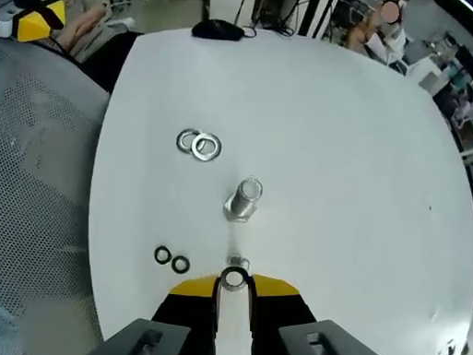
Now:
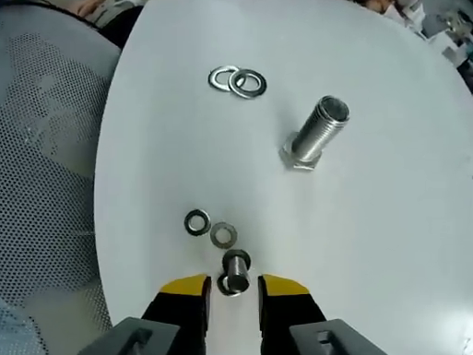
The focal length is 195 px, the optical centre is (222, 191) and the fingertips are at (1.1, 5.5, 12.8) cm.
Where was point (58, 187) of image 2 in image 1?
[45, 202]
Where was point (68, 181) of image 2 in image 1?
[54, 198]
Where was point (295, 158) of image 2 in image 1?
[234, 214]
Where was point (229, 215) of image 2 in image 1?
[185, 251]
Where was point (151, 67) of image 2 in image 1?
[133, 121]
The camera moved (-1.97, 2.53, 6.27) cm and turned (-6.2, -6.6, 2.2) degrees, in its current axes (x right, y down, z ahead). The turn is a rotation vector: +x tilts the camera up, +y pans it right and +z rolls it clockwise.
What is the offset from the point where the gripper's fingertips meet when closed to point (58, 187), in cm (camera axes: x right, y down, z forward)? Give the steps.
Same point in image 1: (45, 202)
Lens distortion: too large to triangulate
Depth by eye ≈ 14.8 cm
Right of the camera ≈ -17.0 cm
Down from the camera ≈ -0.4 cm
From the fingertips = (right, down, depth) - fingertips = (-17.0, -0.4, 14.8) - (1.1, 5.5, 12.8) = (-18.1, -5.9, 2.0) cm
Between the fingers? no
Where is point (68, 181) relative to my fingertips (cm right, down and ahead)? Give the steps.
Same point in image 1: (54, 198)
Lens distortion: too large to triangulate
Depth by eye ≈ 16.0 cm
Right of the camera ≈ -16.5 cm
Down from the camera ≈ -1.1 cm
From the fingertips = (right, down, depth) - fingertips = (-16.5, -1.1, 16.0) - (1.1, 5.5, 12.8) = (-17.6, -6.6, 3.2) cm
Between the fingers? no
